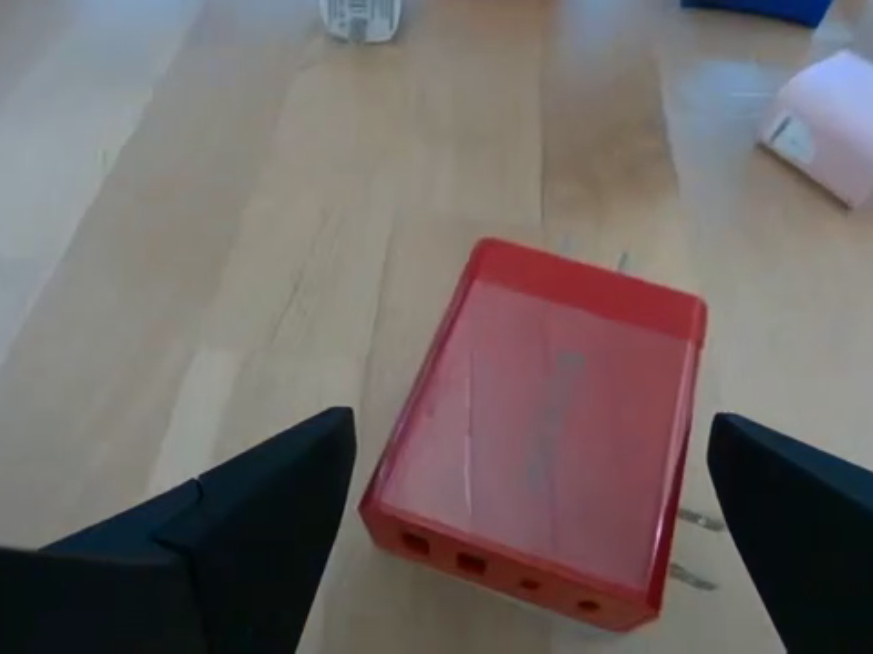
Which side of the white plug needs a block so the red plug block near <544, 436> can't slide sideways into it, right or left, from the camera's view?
left

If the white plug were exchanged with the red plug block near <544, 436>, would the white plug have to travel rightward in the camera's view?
no

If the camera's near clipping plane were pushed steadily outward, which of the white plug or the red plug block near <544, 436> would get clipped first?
the red plug block

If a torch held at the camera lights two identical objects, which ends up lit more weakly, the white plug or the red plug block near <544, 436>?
the white plug

